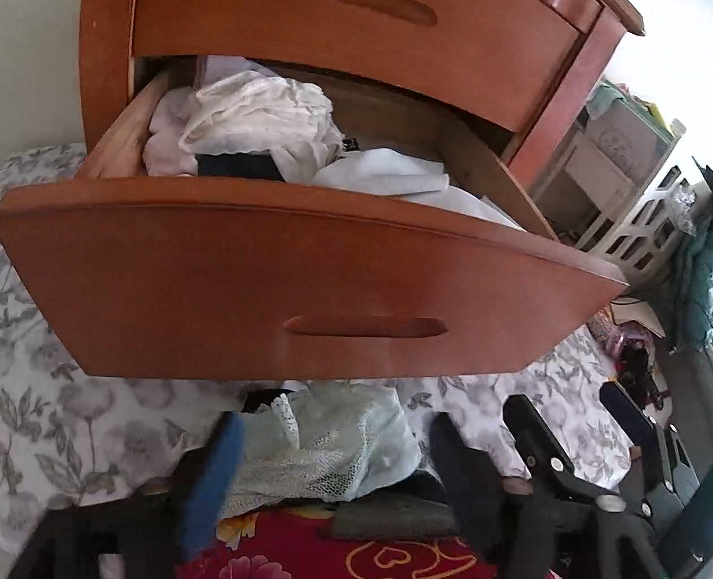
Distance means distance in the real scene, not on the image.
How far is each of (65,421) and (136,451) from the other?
0.088 m

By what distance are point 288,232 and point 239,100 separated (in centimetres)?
16.9

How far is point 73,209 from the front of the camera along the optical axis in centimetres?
9.0

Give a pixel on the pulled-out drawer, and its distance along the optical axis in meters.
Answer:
[278,269], 0.141 meters

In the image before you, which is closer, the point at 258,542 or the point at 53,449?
the point at 258,542

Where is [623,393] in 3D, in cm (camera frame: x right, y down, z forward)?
(18.7, 6.4, 17.9)

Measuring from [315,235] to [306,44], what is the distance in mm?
202

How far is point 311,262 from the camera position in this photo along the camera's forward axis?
0.467ft

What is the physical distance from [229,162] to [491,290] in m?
0.197

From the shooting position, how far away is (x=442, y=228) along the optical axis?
14.1 centimetres

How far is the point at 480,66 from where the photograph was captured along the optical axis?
0.839 ft

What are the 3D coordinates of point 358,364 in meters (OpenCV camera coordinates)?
(0.001, 0.050, 0.226)

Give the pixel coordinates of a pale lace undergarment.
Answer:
(335, 450)

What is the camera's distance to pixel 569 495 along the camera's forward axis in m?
0.101

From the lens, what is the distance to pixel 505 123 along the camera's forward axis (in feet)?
1.011

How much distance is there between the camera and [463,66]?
256 mm

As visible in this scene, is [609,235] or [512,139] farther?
[609,235]

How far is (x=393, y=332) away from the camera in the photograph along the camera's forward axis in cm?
20.2

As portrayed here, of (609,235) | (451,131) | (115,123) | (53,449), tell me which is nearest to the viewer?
(115,123)
